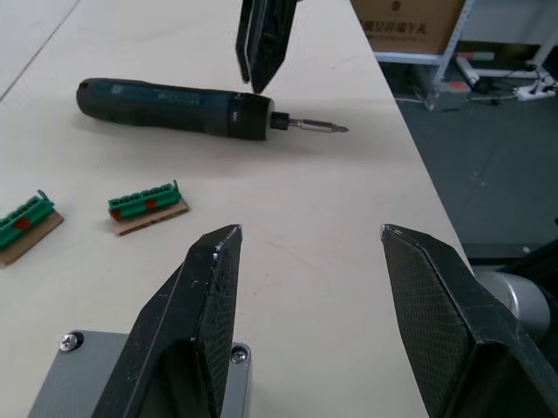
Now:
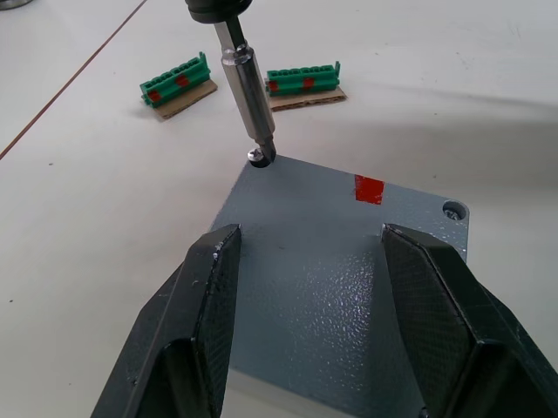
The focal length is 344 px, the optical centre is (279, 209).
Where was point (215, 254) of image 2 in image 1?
on the gripper
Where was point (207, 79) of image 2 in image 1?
[51, 213]
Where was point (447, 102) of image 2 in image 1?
[278, 196]
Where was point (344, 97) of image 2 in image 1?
[187, 209]
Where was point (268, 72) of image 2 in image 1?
[110, 202]
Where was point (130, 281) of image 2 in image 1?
out of view
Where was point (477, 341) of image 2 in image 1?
on the gripper
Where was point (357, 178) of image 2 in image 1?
hidden
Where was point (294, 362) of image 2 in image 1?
out of view
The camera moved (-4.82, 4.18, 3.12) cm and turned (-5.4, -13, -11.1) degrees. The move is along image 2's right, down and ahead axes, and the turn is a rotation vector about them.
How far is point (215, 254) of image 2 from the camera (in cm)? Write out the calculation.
Match in image 1: it moves with the camera, so can't triangulate
Estimated depth ≈ 7.6 cm
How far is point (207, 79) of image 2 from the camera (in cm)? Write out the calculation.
Match in image 1: (51, 213)
Lens distortion: small
Without the rotation = (51, 213) rotated by (5.4, 13, 11.1) degrees = (154, 149)
Shift in y = 149 − 79 = 70 px
Pixels from centre = 149 − 209 = -60 px
Depth = (focal length × move down − pixels from centre × move ahead) / shift = (344 × 4.18 − (-60) × 3.12) / 70 = (1437.92 − (-187.2)) / 70 = 1625.12 / 70 = 23.2 cm
